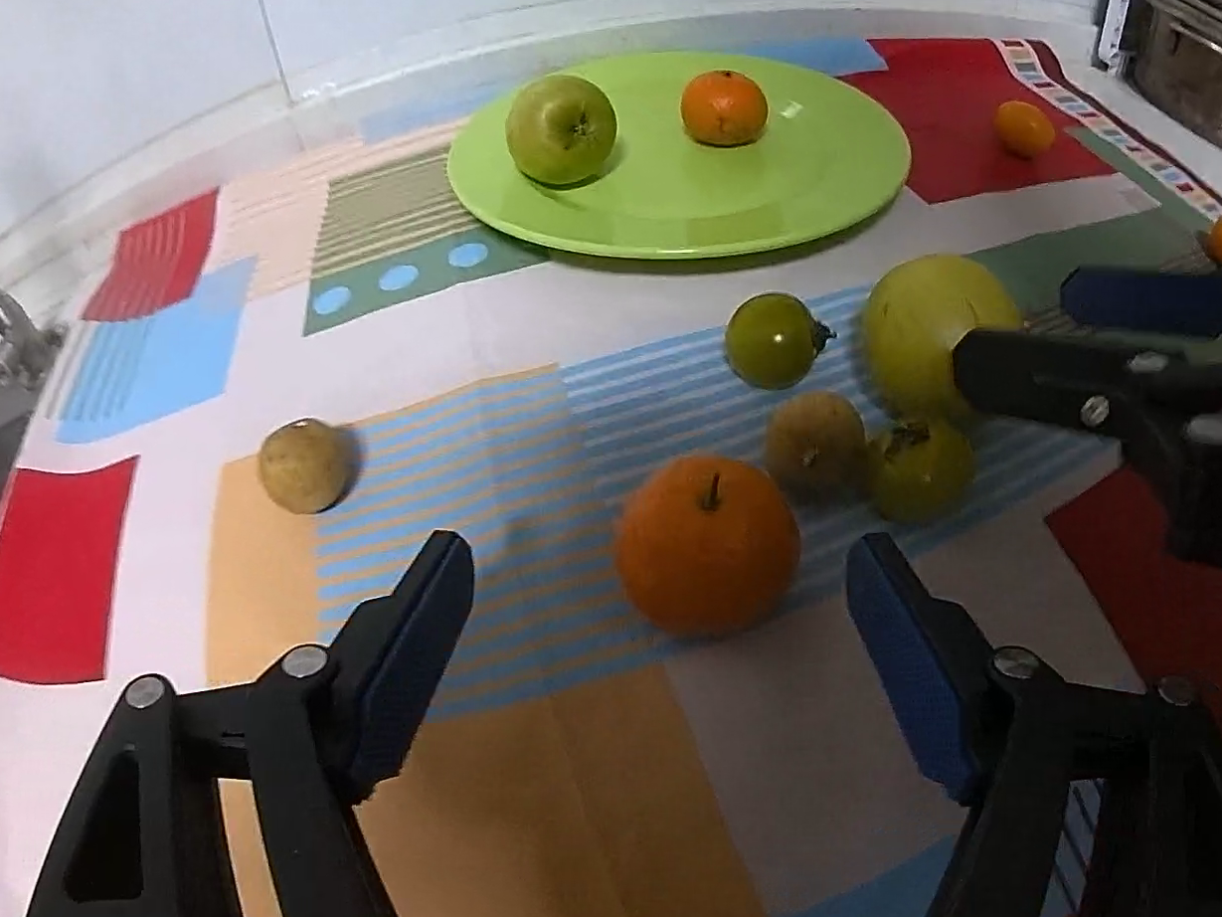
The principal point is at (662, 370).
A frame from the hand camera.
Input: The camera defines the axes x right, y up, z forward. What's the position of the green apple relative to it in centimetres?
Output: -4.0, 10.4, 23.7
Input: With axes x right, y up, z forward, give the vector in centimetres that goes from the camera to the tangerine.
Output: 3.0, 12.9, 26.6
